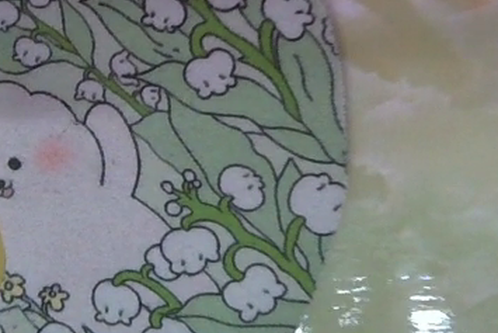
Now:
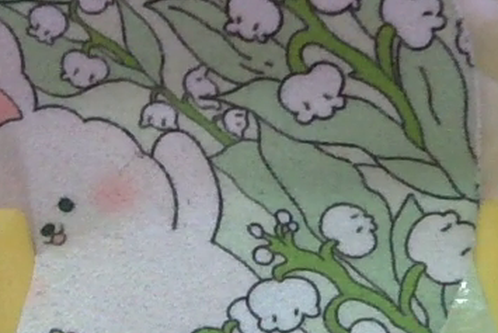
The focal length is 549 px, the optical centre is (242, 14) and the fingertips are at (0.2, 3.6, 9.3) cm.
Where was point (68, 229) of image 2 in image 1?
[15, 184]
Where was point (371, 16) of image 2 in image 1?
[255, 13]
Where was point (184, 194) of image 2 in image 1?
[110, 156]
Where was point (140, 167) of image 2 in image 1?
[75, 133]
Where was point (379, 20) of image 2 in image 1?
[261, 16]
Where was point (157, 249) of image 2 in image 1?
[88, 202]
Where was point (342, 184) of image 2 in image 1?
[236, 149]
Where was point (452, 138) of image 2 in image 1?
[322, 112]
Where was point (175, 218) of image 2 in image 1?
[102, 176]
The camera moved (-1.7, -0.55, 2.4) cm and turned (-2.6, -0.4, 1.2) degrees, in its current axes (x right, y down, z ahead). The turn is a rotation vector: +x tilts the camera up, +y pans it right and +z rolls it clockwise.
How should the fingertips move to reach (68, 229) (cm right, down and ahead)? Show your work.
In image 1: (15, 184)
Lens distortion: small
Corrected for the turn = (15, 184) rotated by (2.6, 0.4, -1.2) degrees = (26, 161)
Parallax in y = 161 - 229 = -68 px
Pixels from centre = 161 - 14 = 147 px
Depth = (focal length * move down - pixels from centre * move ahead) / parallax = (549 * (-0.55) - 147 * 2.4) / (-68) = (-301.95 - 352.8) / (-68) = -654.75 / (-68) = 9.6 cm
Right of the camera = (x - centre x) * depth / focal length = (68 - 242) * 9.6 / 549 = -3.0 cm
Down from the camera = (y - centre y) * depth / focal length = (229 - 14) * 9.6 / 549 = 3.8 cm
Offset = (right, down, depth) - fingertips = (-3.0, 3.8, 9.6) - (0.2, 3.6, 9.3) = (-3.2, 0.2, 0.3) cm
Would closing now pinch that exact spot? maybe
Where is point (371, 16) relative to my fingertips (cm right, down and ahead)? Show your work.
In image 1: (255, 13)
Lens distortion: small
Corrected for the turn = (255, 13) rotated by (2.6, 0.4, -1.2) degrees = (259, -12)
Parallax in x = 259 - 371 = -112 px
Pixels from centre = 259 - 242 = 17 px
Depth = (focal length * move right - pixels from centre * move ahead) / parallax = (549 * (-1.7) - 17 * 2.4) / (-112) = (-933.3 - 40.8) / (-112) = -974.1 / (-112) = 8.7 cm
Right of the camera = (x - centre x) * depth / focal length = (371 - 242) * 8.7 / 549 = 2.0 cm
Down from the camera = (y - centre y) * depth / focal length = (16 - 14) * 8.7 / 549 = 0.0 cm
Offset = (right, down, depth) - fingertips = (2.0, 0.0, 8.7) - (0.2, 3.6, 9.3) = (1.8, -3.6, -0.6) cm
Would closing now pinch that exact spot? no
